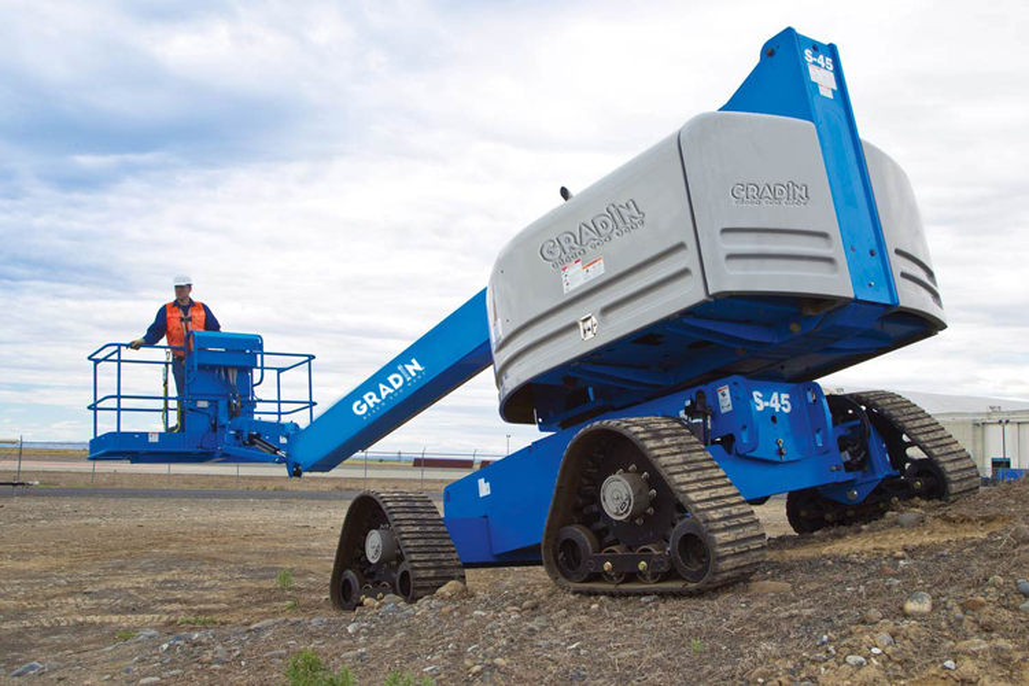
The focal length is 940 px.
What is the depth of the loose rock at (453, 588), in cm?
659.8
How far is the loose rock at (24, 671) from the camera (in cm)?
587.1
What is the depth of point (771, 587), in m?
4.758
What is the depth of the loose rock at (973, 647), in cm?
343.9
